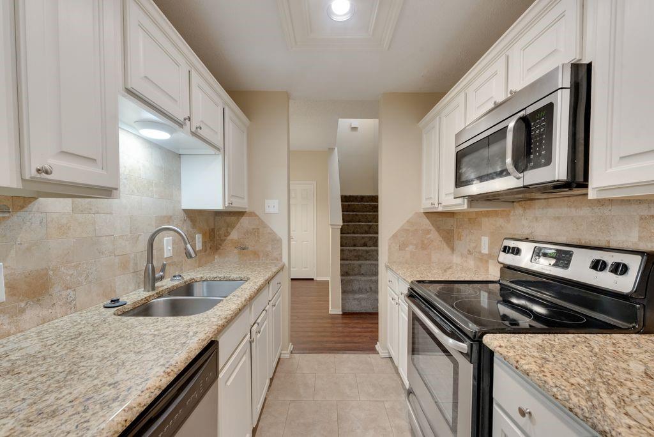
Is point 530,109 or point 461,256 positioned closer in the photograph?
point 530,109

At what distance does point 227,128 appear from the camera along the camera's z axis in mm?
1987

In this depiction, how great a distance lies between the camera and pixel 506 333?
37.7 inches

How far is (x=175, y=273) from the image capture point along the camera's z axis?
1.88 meters

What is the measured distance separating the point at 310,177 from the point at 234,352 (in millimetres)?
4462

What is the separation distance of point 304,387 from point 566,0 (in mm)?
2621

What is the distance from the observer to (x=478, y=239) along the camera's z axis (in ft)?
6.93

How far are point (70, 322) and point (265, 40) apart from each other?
1.85 m

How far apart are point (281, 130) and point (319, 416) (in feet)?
7.56

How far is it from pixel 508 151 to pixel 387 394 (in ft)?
6.04

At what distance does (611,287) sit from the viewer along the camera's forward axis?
1001 millimetres

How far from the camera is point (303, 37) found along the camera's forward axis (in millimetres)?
1735

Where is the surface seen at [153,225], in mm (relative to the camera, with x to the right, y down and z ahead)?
(-1083, 42, 1654)

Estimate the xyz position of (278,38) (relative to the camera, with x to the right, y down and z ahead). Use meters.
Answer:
(-0.32, -1.19, 1.74)

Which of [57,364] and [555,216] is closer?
[57,364]

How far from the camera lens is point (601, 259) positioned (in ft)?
3.51

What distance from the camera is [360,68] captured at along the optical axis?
209 centimetres

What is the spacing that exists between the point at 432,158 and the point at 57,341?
7.96ft

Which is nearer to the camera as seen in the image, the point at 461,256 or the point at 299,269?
the point at 461,256

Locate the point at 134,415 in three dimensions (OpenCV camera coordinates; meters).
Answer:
(-0.41, 0.42, 0.56)

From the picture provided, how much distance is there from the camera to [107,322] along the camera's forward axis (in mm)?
1046

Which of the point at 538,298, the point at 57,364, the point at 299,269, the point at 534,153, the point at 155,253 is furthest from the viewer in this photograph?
the point at 299,269

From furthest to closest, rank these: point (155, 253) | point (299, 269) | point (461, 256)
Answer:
point (299, 269), point (461, 256), point (155, 253)
